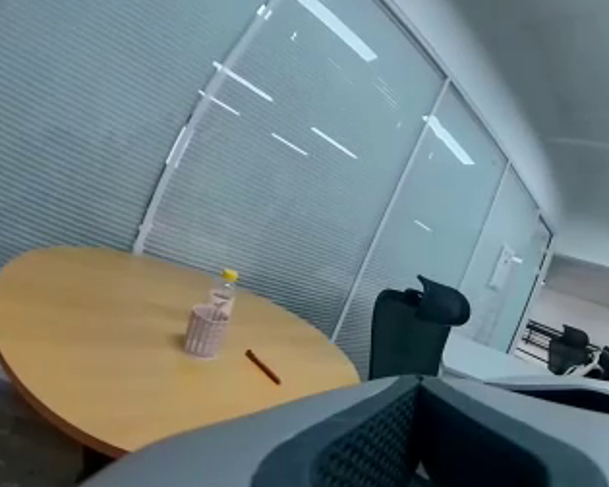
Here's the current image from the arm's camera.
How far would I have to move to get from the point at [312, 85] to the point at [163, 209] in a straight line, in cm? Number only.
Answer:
86.1
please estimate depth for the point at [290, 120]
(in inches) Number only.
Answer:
53.7
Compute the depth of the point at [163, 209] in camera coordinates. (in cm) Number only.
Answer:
125.7
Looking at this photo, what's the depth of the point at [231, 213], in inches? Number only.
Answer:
54.2
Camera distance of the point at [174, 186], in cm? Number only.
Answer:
125.3
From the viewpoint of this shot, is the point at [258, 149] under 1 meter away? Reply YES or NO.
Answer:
NO
